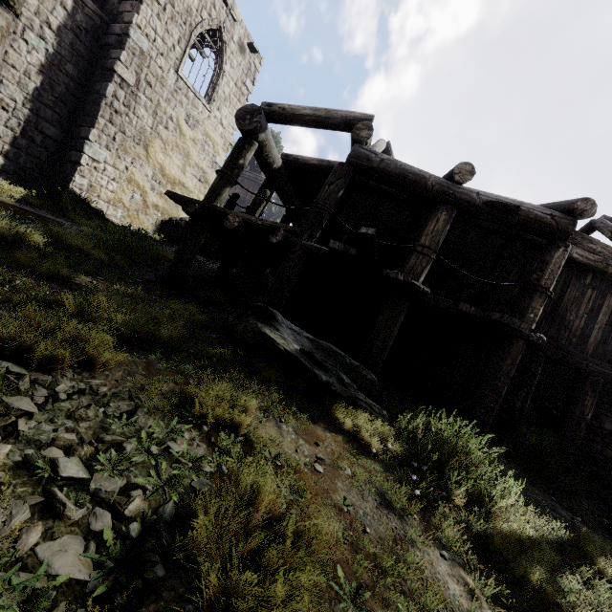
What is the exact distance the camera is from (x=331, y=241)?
5.38 m

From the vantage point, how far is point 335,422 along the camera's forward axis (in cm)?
425

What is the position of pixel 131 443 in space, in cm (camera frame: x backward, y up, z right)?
(-227, -102, -129)

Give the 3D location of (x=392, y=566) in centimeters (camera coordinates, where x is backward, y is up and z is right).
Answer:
(-237, -202, 67)

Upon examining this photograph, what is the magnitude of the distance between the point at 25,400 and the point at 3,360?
0.56 meters

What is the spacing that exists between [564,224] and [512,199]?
103cm

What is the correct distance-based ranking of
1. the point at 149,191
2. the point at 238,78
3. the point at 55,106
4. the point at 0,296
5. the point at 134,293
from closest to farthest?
the point at 0,296
the point at 134,293
the point at 55,106
the point at 149,191
the point at 238,78

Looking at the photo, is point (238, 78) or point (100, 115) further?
point (238, 78)

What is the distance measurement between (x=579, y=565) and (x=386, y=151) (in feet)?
44.8

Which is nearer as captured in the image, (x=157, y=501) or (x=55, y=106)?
(x=157, y=501)

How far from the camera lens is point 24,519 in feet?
5.02

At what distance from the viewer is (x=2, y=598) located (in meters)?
1.25

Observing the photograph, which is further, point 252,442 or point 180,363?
point 180,363

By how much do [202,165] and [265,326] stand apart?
12.6 m

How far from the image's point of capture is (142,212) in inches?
495

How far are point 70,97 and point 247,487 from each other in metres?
13.9

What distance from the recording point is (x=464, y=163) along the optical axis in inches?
240

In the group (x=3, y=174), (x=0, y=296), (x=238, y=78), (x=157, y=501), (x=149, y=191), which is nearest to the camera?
(x=157, y=501)

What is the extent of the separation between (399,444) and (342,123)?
6359mm

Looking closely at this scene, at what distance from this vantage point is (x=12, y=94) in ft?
29.9

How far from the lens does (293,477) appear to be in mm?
2770

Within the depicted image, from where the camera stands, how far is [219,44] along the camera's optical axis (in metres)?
13.5

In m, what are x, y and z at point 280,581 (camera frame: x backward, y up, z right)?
(-1.61, -1.45, -0.13)
